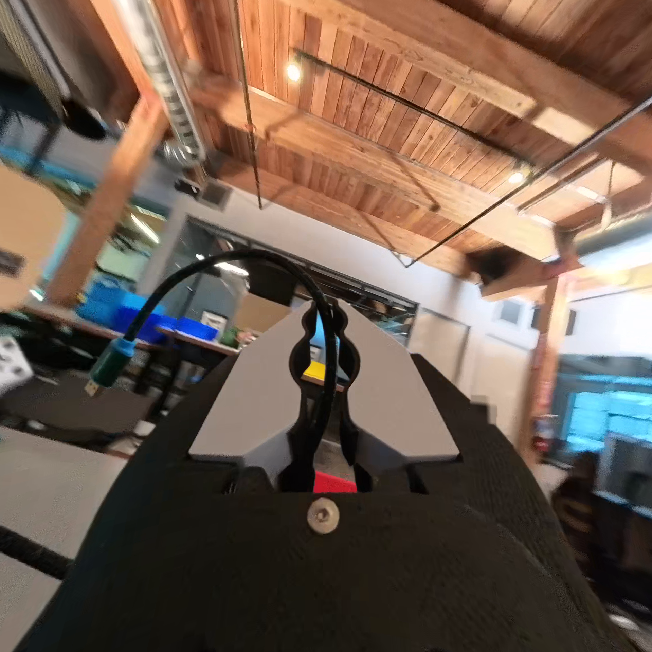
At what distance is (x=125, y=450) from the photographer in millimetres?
448

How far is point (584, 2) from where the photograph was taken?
1613 mm

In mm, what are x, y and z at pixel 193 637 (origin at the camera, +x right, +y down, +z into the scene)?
(-18, 43, 38)

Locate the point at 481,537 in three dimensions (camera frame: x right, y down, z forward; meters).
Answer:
(0.027, 0.036, 0.047)

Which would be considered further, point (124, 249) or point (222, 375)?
point (124, 249)

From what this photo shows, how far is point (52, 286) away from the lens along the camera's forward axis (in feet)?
7.533

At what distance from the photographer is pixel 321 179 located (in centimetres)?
382.8

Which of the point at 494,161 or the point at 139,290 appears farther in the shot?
the point at 139,290

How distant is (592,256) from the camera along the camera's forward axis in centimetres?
236.9

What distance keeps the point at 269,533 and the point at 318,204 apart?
4.484 m

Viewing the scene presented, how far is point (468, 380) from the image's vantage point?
4.375m

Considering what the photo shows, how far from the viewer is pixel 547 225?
10.736 ft

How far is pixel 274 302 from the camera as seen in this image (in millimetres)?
1722

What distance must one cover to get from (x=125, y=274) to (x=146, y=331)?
2734 mm

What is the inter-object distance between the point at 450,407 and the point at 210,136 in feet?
15.482

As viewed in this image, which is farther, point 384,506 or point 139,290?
point 139,290

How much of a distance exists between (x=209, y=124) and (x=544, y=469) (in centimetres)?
625.8
